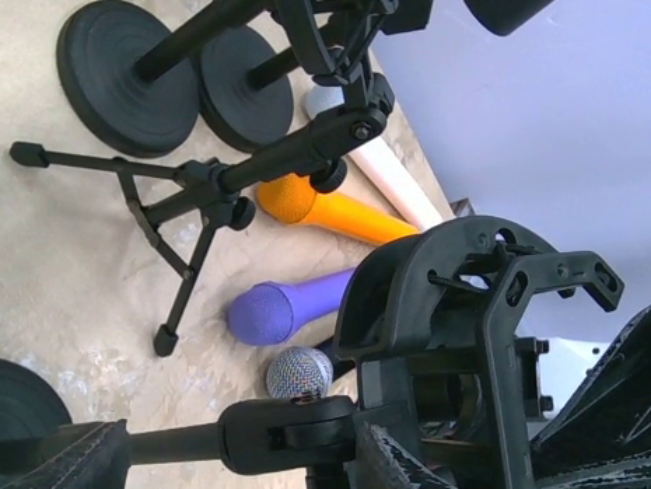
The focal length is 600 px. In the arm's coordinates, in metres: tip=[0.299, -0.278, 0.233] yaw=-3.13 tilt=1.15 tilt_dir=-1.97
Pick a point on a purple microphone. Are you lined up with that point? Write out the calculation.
Purple microphone: at (275, 308)
Where the gripper would land if lowered vertically: (154, 433)
Gap right in the picture: about 0.201 m
Gap up in the picture: about 0.089 m
Picture right, in the arm's axes = (cos(yaw), sin(yaw)) = (cos(-3.13), sin(-3.13)) = (-1.000, -0.012)
Picture up, in the arm's axes = (-sin(yaw), cos(yaw)) = (0.012, -1.000)
Move = gap right * picture right + gap up * picture up = 0.201 * (-1.000, -0.012) + 0.089 * (0.012, -1.000) = (-0.200, -0.091) m
Goal = tip + move = (0.299, -0.278) + (-0.200, -0.091) = (0.099, -0.369) m
Length of the move = sqrt((-0.200)^2 + (-0.091)^2) = 0.220 m
Lined up (within 0.02 m)? 0.220 >= 0.02, so no
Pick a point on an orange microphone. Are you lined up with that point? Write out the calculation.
Orange microphone: at (291, 201)
Where the gripper would land if lowered vertically: (154, 433)
Gap right in the picture: about 0.229 m
Gap up in the picture: about 0.182 m
Picture right, in the arm's axes = (cos(yaw), sin(yaw)) = (cos(-3.13), sin(-3.13)) = (-1.000, -0.012)
Picture up, in the arm's axes = (-sin(yaw), cos(yaw)) = (0.012, -1.000)
Move = gap right * picture right + gap up * picture up = 0.229 * (-1.000, -0.012) + 0.182 * (0.012, -1.000) = (-0.227, -0.185) m
Goal = tip + move = (0.299, -0.278) + (-0.227, -0.185) = (0.072, -0.463) m
Length of the move = sqrt((-0.227)^2 + (-0.185)^2) = 0.293 m
Lined up (within 0.02 m)? 0.293 >= 0.02, so no
